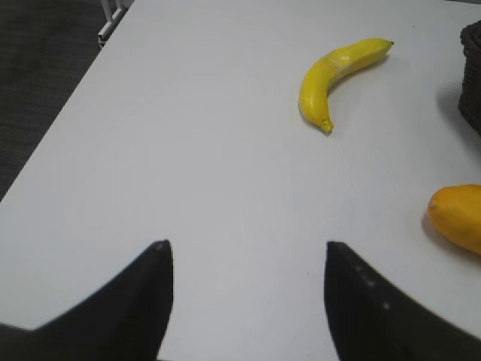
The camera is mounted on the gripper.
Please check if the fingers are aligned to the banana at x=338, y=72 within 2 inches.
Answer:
No
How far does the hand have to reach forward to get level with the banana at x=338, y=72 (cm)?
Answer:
38.0 centimeters
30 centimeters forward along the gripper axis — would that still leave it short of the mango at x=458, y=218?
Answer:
No
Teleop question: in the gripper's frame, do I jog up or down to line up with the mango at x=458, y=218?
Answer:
Down
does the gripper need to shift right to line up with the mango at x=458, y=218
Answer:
Yes
